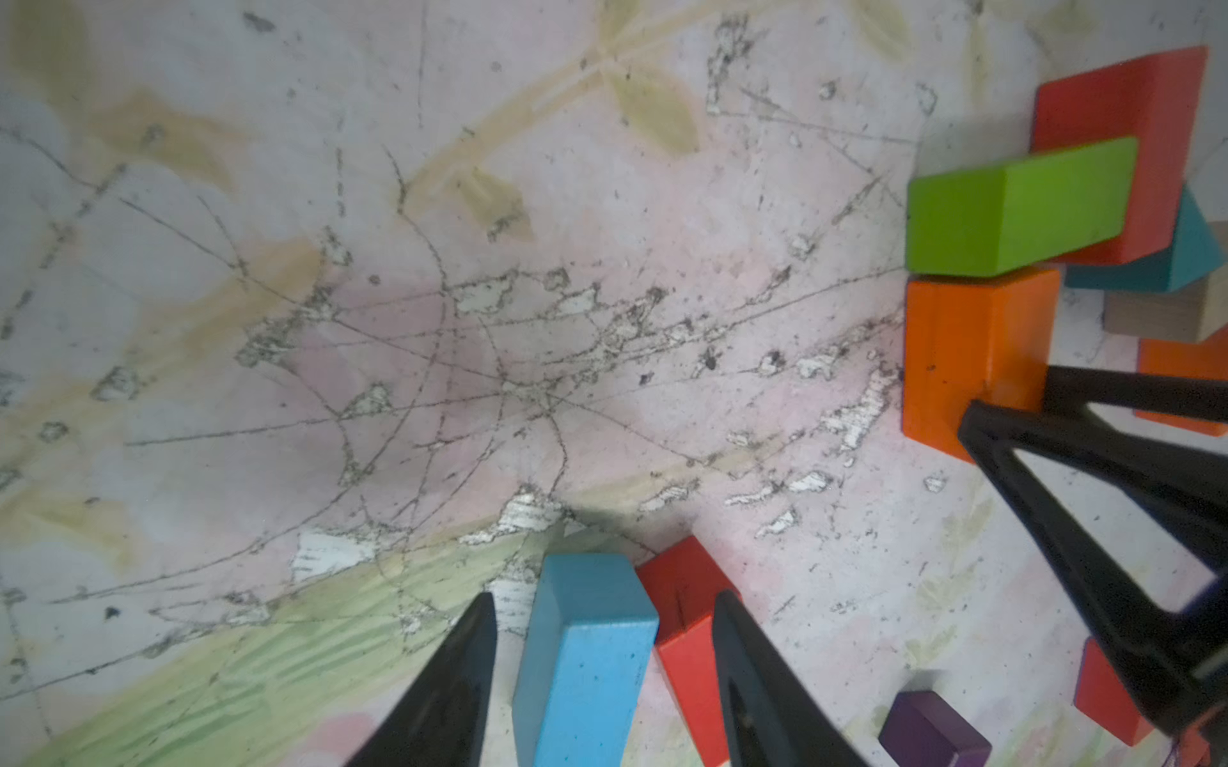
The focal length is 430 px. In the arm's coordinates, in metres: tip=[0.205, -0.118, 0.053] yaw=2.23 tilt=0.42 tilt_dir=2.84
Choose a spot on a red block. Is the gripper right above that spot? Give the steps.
Red block: at (685, 598)
Spot straight below the gripper: (559, 515)
Gap right in the image ≈ 0.033 m
Gap up in the image ≈ -0.022 m
Image right, in the arm's axes = (cos(yaw), sin(yaw)) = (cos(2.23), sin(2.23)) = (-0.612, 0.790)
Image up, in the arm's axes = (-sin(yaw), cos(yaw)) = (-0.790, -0.612)
Move = gap right · image right + gap up · image up = 0.033 · (-0.612, 0.790) + (-0.022) · (-0.790, -0.612) = (-0.003, 0.040) m
Goal = tip + move = (0.205, -0.118) + (-0.003, 0.040) = (0.202, -0.078) m
Distance to move = √((-0.003)² + 0.040²) = 0.040 m
Lined up (within 0.02 m)? 0.040 ≥ 0.02, so no
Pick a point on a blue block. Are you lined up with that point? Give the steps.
Blue block: at (584, 650)
Spot straight below the gripper: (559, 515)
Gap right in the image ≈ -0.001 m
Gap up in the image ≈ -0.021 m
Image right, in the arm's axes = (cos(yaw), sin(yaw)) = (cos(2.23), sin(2.23)) = (-0.612, 0.790)
Image up, in the arm's axes = (-sin(yaw), cos(yaw)) = (-0.790, -0.612)
Move = gap right · image right + gap up · image up = -0.001 · (-0.612, 0.790) + (-0.021) · (-0.790, -0.612) = (0.017, 0.012) m
Goal = tip + move = (0.205, -0.118) + (0.017, 0.012) = (0.222, -0.106) m
Distance to move = √(0.017² + 0.012²) = 0.021 m
Lined up (within 0.02 m)? 0.021 ≥ 0.02, so no
